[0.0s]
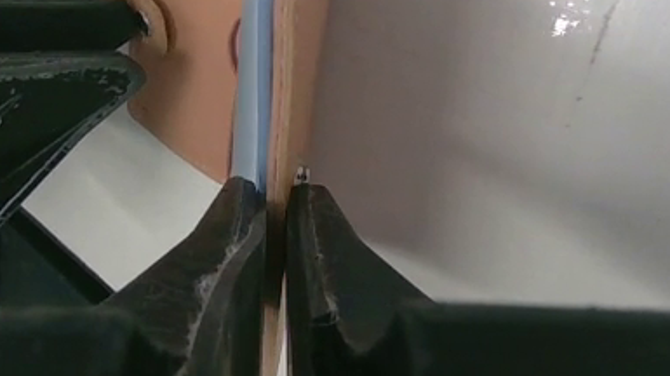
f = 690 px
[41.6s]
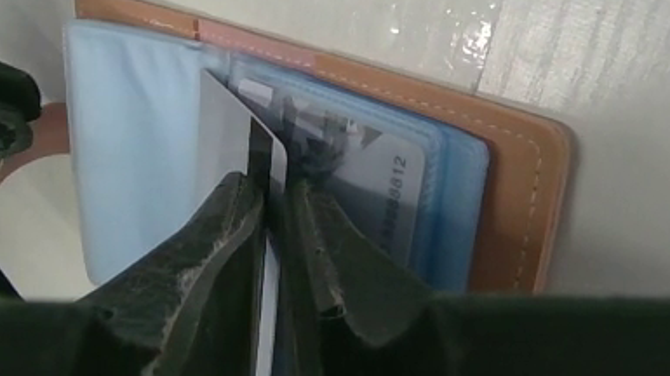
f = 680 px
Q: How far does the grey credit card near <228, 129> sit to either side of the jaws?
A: left 1.3 centimeters
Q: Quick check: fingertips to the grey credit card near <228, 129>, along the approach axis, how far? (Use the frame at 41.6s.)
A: 2.3 centimeters
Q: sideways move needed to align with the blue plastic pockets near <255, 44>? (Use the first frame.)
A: left 0.4 centimeters
